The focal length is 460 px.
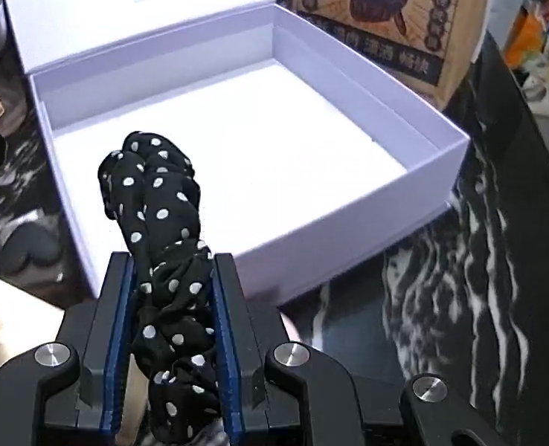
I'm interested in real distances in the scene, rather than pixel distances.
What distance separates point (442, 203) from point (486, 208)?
4.1 cm

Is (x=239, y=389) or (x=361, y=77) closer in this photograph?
(x=239, y=389)

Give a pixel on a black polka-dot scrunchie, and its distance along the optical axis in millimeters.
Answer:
(159,225), 117 millimeters

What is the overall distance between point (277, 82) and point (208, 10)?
8.4 centimetres

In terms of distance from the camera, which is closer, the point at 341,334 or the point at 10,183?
the point at 341,334

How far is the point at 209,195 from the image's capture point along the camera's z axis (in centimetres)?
29.5

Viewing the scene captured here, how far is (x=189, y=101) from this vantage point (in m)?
0.362

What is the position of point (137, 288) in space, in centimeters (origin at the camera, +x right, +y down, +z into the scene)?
(-3.3, 1.7, 10.9)

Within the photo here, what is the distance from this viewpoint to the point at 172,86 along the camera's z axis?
37.0cm

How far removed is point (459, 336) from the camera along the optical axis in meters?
0.236

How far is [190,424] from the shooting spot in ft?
0.340

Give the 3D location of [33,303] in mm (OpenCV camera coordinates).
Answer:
(-102, 39, 179)

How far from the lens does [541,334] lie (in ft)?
0.764

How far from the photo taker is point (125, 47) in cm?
32.1

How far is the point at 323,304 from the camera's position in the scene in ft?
0.817

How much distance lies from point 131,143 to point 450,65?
0.279 meters

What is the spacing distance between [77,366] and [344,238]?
0.177 meters

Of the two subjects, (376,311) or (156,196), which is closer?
(156,196)
